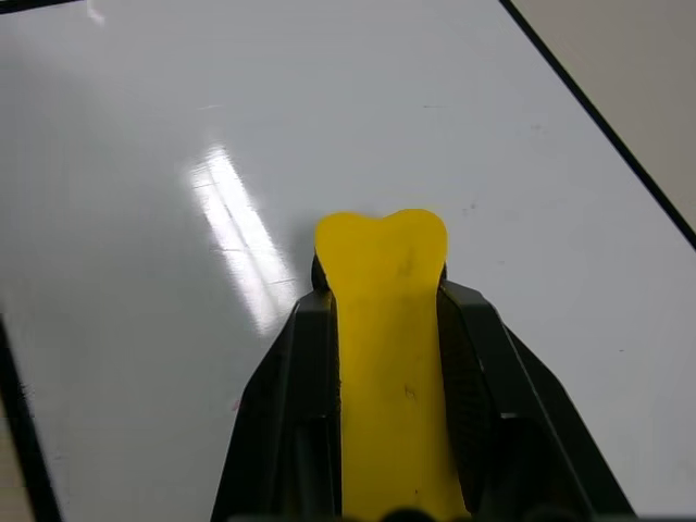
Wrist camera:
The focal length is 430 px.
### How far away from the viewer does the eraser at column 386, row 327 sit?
I'd estimate 9.2 cm.

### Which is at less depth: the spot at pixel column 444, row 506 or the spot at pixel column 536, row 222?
Closer: the spot at pixel column 444, row 506

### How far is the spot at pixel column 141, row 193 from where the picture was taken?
Looks like 11.3 cm.

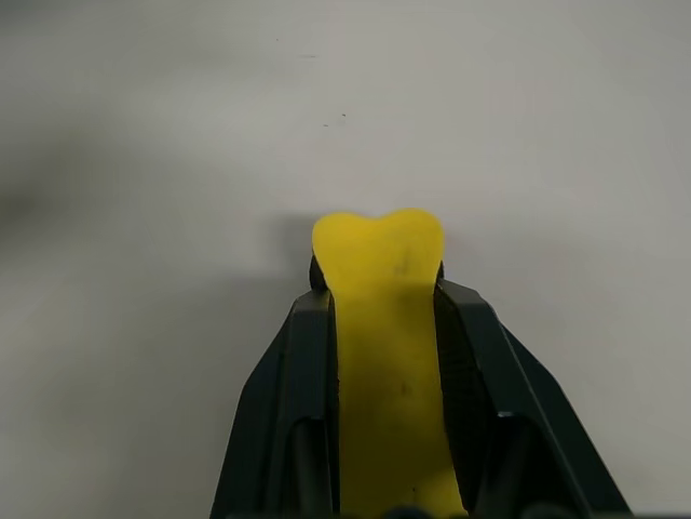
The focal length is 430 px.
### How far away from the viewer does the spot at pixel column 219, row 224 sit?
I'd estimate 11.6 cm.

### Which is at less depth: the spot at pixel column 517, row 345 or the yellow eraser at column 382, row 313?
Closer: the spot at pixel column 517, row 345

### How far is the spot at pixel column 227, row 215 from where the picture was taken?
Looks like 11.8 cm.

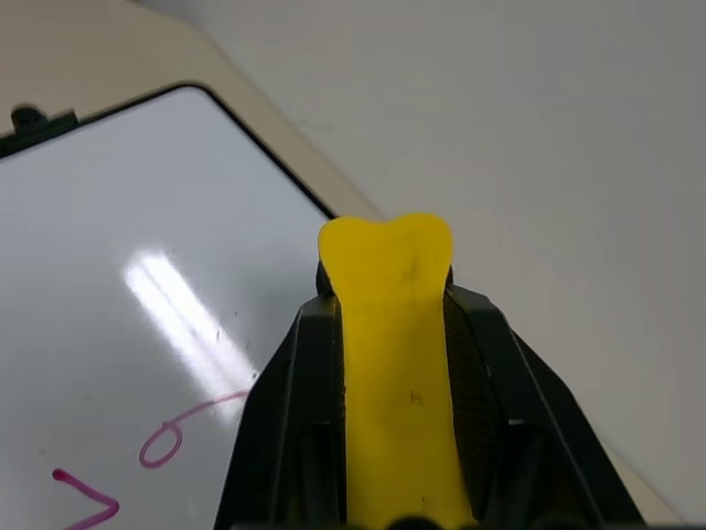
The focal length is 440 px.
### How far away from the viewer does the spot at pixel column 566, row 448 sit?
I'd estimate 6.0 cm.

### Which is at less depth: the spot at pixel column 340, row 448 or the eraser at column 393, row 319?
Closer: the spot at pixel column 340, row 448

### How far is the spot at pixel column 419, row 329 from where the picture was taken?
Looks like 9.1 cm.

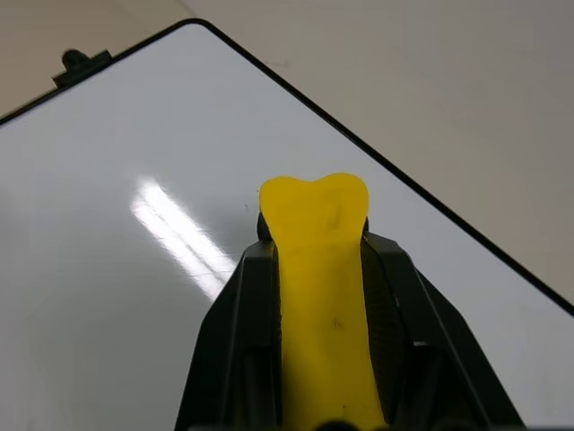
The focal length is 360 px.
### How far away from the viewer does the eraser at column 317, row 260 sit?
I'd estimate 9.5 cm.

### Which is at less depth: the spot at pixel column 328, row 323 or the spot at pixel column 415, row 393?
Closer: the spot at pixel column 415, row 393

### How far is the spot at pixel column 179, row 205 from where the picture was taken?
Looks like 15.0 cm.

